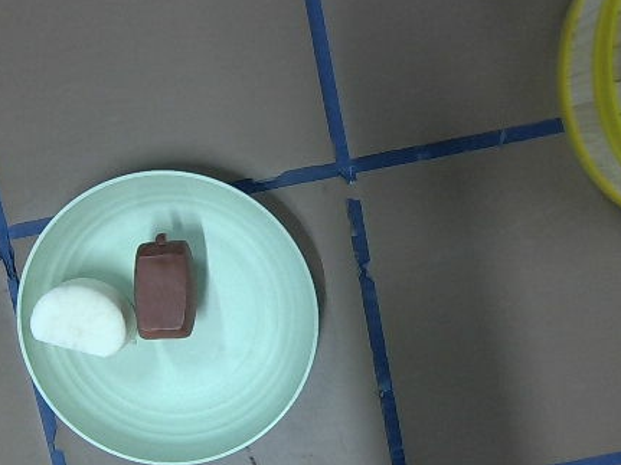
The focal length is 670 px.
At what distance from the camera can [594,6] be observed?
1.359 feet

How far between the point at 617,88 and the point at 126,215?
0.312 m

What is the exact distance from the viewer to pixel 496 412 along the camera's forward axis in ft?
1.555

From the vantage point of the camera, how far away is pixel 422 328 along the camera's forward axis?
46.7 cm

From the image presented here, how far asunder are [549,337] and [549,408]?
0.052 metres

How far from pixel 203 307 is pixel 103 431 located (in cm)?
11.1

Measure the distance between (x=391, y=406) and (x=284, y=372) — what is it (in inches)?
3.24

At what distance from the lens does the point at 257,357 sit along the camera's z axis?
46.3 centimetres

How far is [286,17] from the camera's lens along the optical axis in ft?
1.459

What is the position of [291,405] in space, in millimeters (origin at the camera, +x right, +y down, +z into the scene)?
(-13, 116, 443)

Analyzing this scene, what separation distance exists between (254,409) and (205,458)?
47 mm

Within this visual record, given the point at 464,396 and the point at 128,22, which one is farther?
the point at 464,396

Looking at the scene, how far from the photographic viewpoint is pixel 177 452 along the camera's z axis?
45.6 centimetres

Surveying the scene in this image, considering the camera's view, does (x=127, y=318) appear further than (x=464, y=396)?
No

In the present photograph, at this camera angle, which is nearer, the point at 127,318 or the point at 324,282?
the point at 127,318

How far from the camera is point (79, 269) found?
0.455m

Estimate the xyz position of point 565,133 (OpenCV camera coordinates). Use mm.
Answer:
(171, -66, 455)

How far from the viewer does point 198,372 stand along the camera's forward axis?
0.465m

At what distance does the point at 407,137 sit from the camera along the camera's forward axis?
0.454m

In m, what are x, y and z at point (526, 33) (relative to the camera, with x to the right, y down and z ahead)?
(0.141, -0.130, 0.448)

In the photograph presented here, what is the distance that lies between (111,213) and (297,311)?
14.1 centimetres
